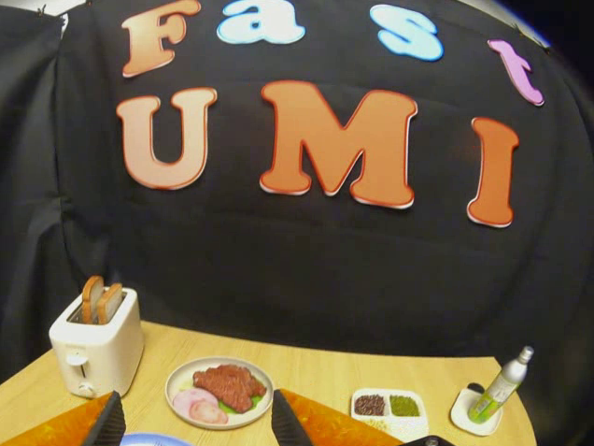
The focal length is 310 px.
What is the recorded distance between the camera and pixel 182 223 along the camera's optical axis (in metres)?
0.602

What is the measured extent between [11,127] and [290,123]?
0.648 meters

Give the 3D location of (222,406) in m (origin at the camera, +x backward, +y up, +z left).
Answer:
(-0.322, -0.271, 0.080)

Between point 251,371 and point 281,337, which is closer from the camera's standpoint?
point 251,371

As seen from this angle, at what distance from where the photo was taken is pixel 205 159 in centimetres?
57.2

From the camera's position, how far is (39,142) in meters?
0.554

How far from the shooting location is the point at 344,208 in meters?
0.564

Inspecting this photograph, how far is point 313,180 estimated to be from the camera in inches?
22.22

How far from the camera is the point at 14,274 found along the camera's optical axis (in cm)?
49.6

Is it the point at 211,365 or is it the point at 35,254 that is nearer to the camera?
the point at 211,365

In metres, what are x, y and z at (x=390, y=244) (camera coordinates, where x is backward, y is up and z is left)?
(-0.565, -0.039, -0.181)

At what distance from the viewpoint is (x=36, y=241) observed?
0.541 m

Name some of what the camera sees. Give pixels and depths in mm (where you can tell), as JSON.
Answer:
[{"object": "white toaster", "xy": [97, 347], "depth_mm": 267}, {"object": "spray bottle", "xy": [499, 386]}, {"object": "white condiment dish", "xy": [390, 410], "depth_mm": 349}]

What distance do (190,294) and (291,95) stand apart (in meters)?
0.523

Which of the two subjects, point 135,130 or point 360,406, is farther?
point 135,130

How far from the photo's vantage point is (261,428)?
297 mm

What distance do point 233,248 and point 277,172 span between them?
0.629ft

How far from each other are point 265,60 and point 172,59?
0.204 meters
